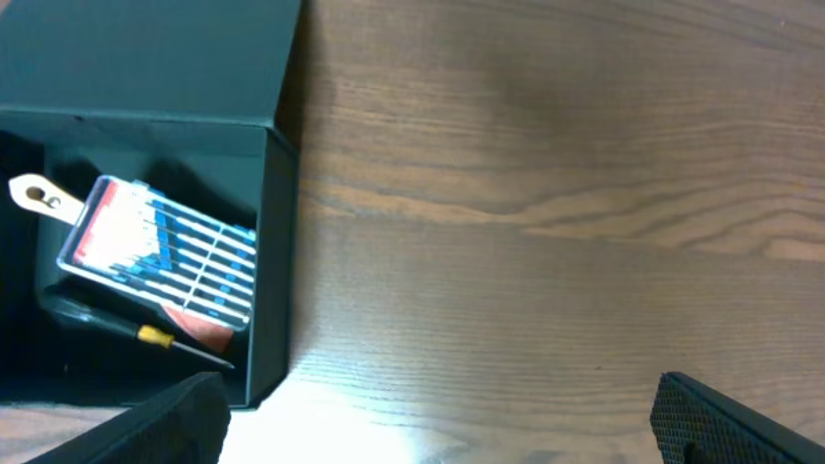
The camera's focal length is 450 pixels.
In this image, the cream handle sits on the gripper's left.
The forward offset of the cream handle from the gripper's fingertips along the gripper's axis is 24 centimeters.
